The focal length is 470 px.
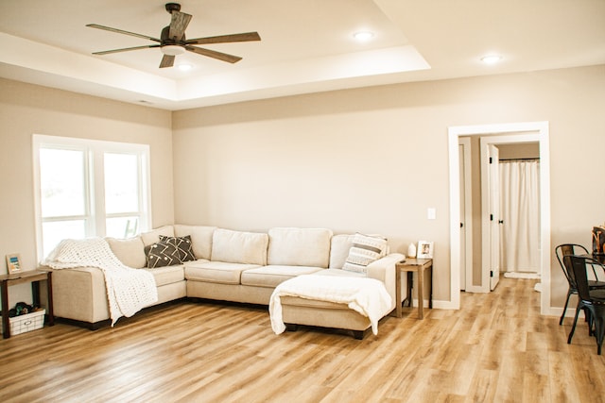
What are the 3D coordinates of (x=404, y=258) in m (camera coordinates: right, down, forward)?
(1.14, 0.64, 5.29)

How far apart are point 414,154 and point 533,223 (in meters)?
3.39

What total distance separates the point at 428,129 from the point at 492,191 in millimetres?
1711

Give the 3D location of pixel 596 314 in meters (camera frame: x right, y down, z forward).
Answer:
(2.38, 0.92, 3.82)

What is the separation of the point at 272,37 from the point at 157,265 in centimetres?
310

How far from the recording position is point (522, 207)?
7680 millimetres

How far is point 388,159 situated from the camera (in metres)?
5.57

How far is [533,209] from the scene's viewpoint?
25.0 feet

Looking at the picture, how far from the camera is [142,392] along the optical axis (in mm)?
3258

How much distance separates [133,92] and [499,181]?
5.75 meters

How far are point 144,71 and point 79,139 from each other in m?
1.13

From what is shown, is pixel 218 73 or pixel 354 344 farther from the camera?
pixel 218 73

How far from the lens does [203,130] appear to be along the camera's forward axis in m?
6.80

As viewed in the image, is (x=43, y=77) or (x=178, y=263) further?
(x=178, y=263)

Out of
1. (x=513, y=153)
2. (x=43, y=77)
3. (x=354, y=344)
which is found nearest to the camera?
(x=354, y=344)

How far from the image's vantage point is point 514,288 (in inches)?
255

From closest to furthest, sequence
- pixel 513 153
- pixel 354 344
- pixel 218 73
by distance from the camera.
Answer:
1. pixel 354 344
2. pixel 218 73
3. pixel 513 153

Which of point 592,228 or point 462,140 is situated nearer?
point 592,228

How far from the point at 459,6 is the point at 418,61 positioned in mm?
1682

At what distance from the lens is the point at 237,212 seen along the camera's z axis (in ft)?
21.6

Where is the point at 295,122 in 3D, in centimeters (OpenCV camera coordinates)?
(-9, -103, 610)

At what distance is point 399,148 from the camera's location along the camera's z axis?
5.51 meters

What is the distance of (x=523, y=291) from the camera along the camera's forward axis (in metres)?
6.27
